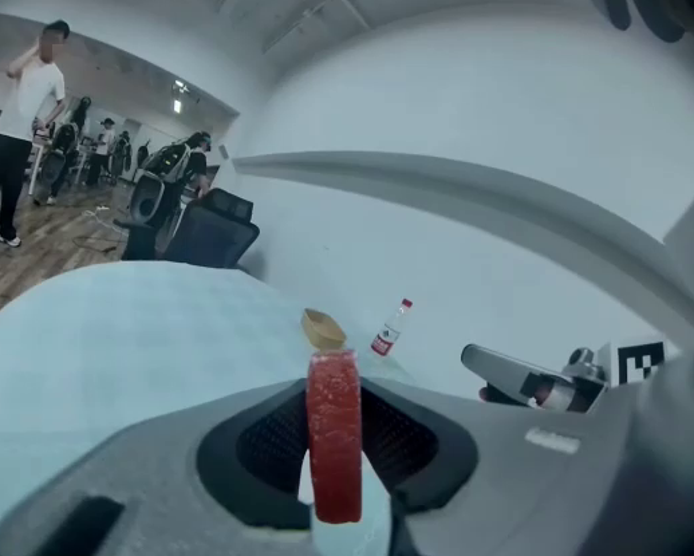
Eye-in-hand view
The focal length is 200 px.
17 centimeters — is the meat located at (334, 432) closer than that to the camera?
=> yes
